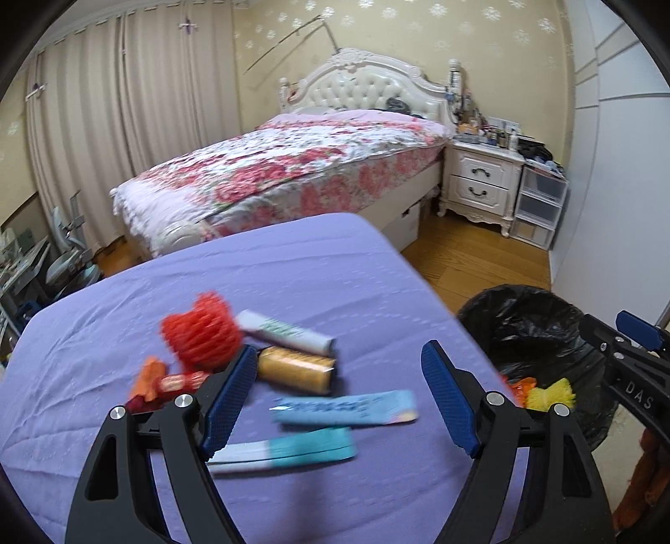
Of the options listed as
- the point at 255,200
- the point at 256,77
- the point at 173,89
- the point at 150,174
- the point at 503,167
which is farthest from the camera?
the point at 256,77

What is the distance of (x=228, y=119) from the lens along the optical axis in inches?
94.57

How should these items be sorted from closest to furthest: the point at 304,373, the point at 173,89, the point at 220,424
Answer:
the point at 220,424 → the point at 304,373 → the point at 173,89

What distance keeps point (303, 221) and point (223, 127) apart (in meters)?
2.950

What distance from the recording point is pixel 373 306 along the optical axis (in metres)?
0.220

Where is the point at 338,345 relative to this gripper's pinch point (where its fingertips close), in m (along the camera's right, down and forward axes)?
(0.000, 0.014, 0.061)

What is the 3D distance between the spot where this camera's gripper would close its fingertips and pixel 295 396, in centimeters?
6.1

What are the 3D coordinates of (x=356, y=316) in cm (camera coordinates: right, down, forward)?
(1.4, 3.0, 21.2)

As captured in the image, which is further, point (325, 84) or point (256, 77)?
point (256, 77)

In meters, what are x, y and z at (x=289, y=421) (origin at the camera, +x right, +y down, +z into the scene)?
(-0.030, 0.086, 0.139)

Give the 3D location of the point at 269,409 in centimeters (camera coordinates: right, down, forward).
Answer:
(-4.6, 8.6, 15.3)

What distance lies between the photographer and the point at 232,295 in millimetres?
247

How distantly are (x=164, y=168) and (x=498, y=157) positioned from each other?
1.999 metres

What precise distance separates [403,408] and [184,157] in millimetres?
1857

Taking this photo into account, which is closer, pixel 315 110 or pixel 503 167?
pixel 503 167

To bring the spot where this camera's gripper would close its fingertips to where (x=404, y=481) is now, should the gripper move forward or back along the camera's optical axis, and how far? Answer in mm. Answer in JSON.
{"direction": "back", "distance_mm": 21}

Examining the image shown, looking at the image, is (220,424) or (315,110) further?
(315,110)

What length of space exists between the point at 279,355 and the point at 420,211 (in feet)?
5.087

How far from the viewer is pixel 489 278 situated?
1.179 meters

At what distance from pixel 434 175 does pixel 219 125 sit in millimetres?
2451

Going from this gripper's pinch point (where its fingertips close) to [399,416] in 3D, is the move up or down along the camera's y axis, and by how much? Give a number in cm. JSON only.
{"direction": "down", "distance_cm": 4.9}

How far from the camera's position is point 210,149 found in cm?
134.6

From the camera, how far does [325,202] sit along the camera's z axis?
2.432 feet

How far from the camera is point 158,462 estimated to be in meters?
0.112

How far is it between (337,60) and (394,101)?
0.743 metres

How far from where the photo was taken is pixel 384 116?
1.442 m

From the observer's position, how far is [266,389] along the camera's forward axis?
16.6 centimetres
